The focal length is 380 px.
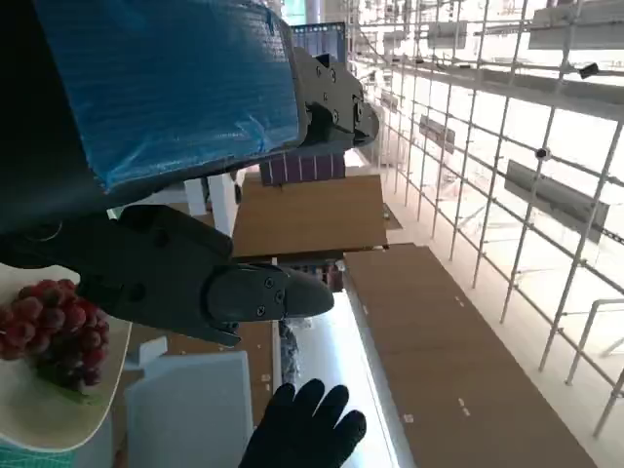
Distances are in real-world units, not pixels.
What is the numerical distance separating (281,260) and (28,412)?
4.26 metres

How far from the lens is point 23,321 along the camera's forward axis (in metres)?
0.30

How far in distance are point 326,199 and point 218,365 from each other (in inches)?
145.22

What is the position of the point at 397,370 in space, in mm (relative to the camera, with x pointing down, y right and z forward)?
(840, 541, 2381)

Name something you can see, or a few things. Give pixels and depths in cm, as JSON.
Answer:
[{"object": "plate", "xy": [39, 414], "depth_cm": 32.2}, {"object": "grapes", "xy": [44, 327], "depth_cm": 31.1}]

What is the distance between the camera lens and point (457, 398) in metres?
2.18

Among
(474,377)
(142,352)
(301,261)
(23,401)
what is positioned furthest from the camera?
(301,261)

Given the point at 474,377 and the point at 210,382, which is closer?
the point at 210,382

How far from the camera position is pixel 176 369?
1166 millimetres

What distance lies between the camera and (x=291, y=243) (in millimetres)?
4720

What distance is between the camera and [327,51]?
142.8 cm

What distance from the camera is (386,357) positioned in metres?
2.48

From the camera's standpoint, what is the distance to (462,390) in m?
2.22

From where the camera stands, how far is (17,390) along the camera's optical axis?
31.9cm

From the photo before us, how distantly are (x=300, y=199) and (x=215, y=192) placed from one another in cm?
347.3

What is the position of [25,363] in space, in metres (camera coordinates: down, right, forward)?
(0.112, -0.252, 0.334)

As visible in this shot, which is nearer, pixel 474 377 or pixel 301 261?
pixel 474 377

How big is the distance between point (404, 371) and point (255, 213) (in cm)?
310.4
